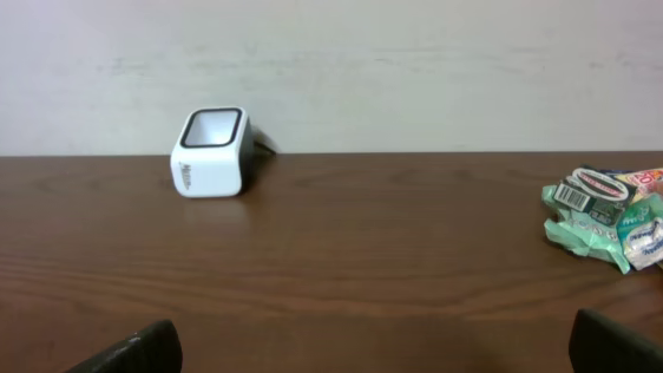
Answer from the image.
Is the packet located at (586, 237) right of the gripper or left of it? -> right
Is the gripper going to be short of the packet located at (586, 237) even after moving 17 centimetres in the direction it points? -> yes
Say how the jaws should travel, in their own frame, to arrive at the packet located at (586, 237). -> 21.1 centimetres right, 10.6 centimetres down, 25.4 centimetres forward
